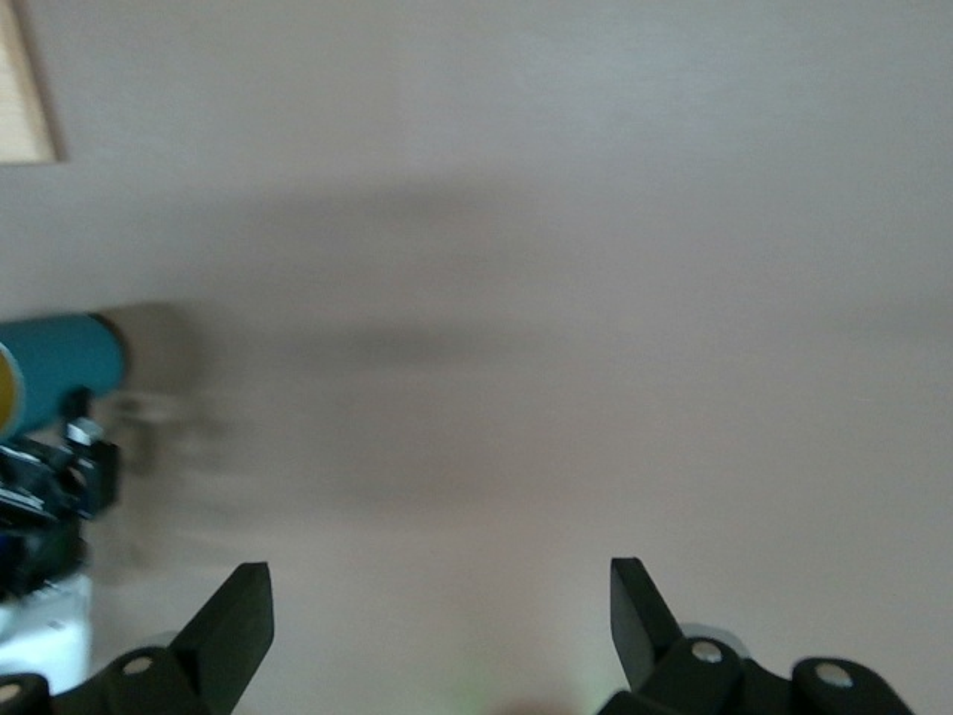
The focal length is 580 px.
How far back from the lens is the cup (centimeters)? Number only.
41.5
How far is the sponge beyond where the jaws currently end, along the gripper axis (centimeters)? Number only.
Not in the image.
